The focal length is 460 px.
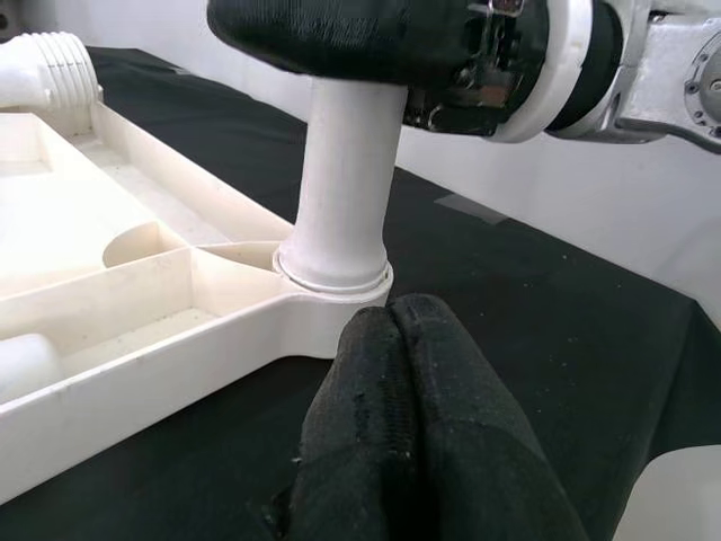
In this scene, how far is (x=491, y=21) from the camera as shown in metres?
0.14

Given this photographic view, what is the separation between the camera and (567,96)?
163mm

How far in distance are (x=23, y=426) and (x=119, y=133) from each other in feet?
0.91

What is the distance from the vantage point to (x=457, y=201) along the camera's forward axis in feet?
1.41

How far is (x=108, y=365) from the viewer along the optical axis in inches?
6.20

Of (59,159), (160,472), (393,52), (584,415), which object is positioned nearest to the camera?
(393,52)

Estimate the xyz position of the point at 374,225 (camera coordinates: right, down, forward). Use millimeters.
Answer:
(7, -22, 203)

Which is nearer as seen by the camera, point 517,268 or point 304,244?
point 304,244

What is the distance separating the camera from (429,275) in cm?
31.3

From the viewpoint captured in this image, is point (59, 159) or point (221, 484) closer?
point (221, 484)

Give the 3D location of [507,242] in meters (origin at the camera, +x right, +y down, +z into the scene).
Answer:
(0.122, -0.028, 0.377)

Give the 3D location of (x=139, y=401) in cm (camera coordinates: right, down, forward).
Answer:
(-8.2, 4.7, 17.2)

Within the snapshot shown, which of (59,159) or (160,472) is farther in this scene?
(59,159)

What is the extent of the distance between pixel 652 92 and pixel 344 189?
124 mm

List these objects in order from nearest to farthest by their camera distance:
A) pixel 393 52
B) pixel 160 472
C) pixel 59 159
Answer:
pixel 393 52 < pixel 160 472 < pixel 59 159

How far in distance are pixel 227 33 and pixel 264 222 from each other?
14.2 cm

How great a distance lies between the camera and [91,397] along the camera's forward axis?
6.25 inches

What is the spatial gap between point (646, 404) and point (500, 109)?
18.3cm

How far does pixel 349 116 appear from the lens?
6.64 inches

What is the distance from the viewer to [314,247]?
0.656ft

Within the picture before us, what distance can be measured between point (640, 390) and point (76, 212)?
340mm

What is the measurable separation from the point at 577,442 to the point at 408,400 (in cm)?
18.2

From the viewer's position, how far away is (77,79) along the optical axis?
34.0cm
